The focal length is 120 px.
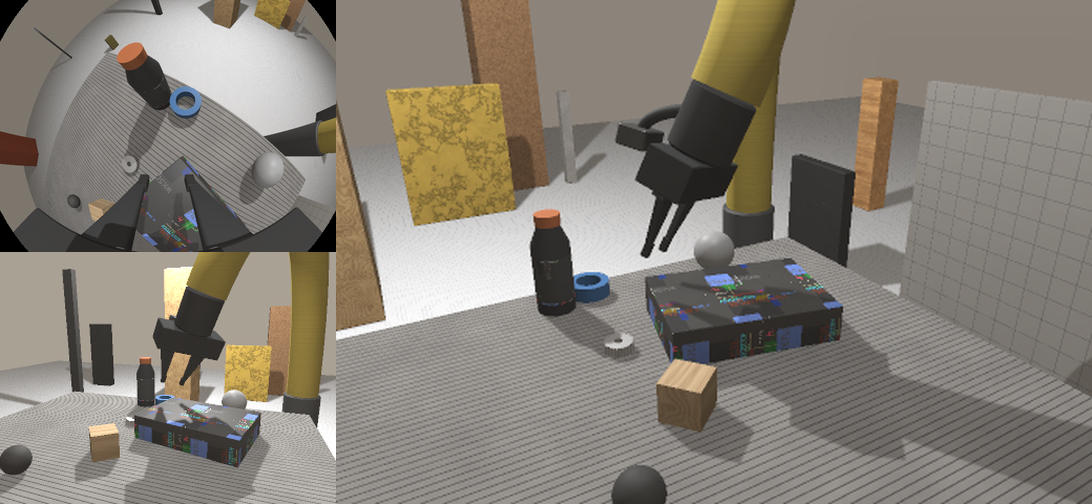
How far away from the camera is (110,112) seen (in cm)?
23.4

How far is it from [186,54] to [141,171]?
3.633 feet

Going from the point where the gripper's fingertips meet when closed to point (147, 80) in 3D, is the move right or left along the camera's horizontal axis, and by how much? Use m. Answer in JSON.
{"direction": "left", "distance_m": 0.021}

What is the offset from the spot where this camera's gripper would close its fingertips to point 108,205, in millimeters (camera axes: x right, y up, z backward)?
(-117, -107, -67)

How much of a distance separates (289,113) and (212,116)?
112.7 centimetres

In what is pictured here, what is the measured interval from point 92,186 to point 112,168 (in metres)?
0.09

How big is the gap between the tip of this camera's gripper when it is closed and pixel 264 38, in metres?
1.86

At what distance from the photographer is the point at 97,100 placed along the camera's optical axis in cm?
25.2

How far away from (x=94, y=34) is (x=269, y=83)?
3036mm

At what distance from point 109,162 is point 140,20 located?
208.0cm

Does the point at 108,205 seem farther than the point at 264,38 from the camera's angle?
No

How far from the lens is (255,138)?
16.4cm

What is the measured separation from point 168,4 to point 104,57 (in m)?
2.22

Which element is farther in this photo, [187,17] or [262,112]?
[187,17]

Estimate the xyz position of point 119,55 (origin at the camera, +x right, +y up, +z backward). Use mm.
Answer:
(-50, 73, -99)

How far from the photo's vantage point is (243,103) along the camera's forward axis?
0.77 m

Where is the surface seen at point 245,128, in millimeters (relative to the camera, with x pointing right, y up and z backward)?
(134, -5, -171)

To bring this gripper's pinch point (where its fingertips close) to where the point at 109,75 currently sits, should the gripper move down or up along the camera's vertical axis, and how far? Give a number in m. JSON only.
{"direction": "up", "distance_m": 0.183}

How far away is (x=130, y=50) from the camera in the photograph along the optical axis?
3.83 inches

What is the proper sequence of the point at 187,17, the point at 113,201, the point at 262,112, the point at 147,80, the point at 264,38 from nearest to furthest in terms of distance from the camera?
the point at 147,80, the point at 113,201, the point at 262,112, the point at 264,38, the point at 187,17

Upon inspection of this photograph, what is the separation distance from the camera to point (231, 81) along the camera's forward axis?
0.82m

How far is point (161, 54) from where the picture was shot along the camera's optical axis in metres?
1.02

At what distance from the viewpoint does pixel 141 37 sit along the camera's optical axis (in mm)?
1157

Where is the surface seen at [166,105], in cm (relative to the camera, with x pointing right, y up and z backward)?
(-0.3, 3.5, -19.8)

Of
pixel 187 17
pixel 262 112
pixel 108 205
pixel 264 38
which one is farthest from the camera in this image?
pixel 187 17

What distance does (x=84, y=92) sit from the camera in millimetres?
274
